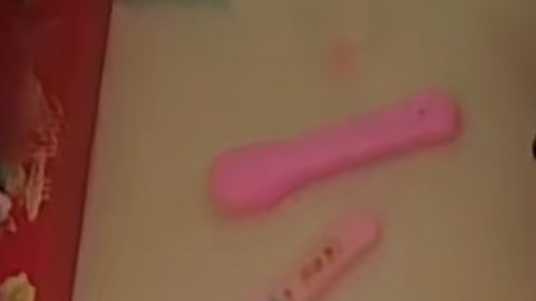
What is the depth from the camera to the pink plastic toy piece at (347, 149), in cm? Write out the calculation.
Edges: (211, 190), (461, 116)
Actual size parallel to the image plane ≈ 12.7 cm
Apparent size = √((461 - 211)² + (190 - 116)²) = 261 px
Focal length ≈ 1130 px
Distance = focal length · actual size / apparent size = 1130 · 12.7 / 261 = 55.0 cm
